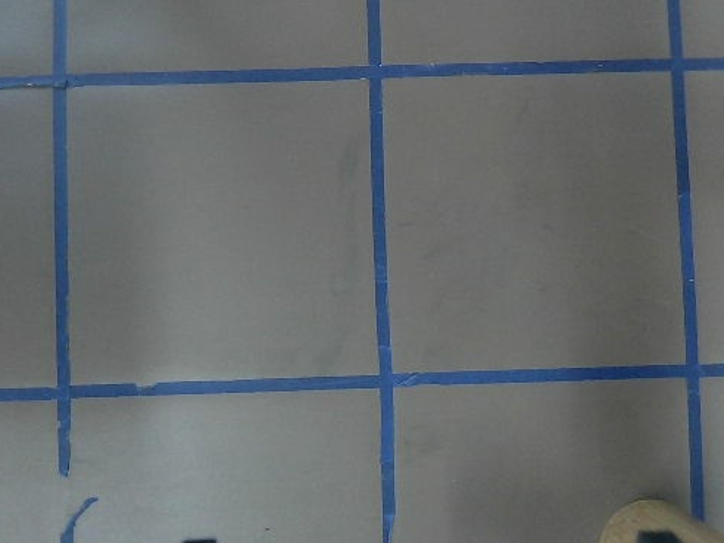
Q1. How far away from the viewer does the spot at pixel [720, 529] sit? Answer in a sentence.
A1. The spot at pixel [720, 529] lies at roughly 51.1cm from the camera.

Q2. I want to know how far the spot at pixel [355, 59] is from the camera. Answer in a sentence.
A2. The z-distance from the camera to the spot at pixel [355, 59] is 53.7cm.

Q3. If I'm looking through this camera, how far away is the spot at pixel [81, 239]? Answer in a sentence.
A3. The camera is separated from the spot at pixel [81, 239] by 52.8cm.

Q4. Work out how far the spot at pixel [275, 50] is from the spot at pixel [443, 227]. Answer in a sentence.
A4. The real-world distance between the spot at pixel [275, 50] and the spot at pixel [443, 227] is approximately 18.8cm.

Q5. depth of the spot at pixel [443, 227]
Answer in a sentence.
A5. Relative to the camera, the spot at pixel [443, 227] sits at a depth of 52.8cm.

